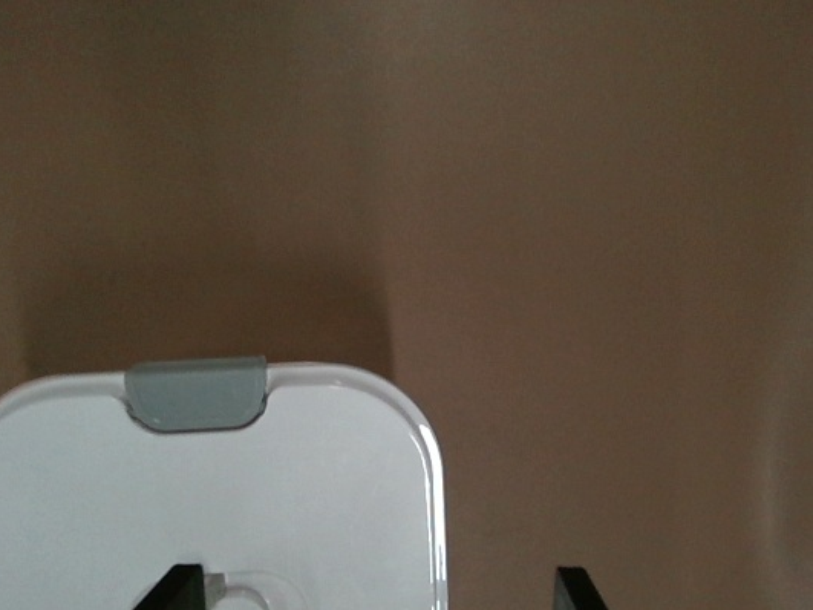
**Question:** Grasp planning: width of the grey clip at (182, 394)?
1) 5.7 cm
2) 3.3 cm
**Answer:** 2

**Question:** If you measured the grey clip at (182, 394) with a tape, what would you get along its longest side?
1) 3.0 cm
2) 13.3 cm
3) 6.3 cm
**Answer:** 3

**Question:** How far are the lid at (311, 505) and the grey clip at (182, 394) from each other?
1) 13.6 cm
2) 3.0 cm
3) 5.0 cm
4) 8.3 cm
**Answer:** 4

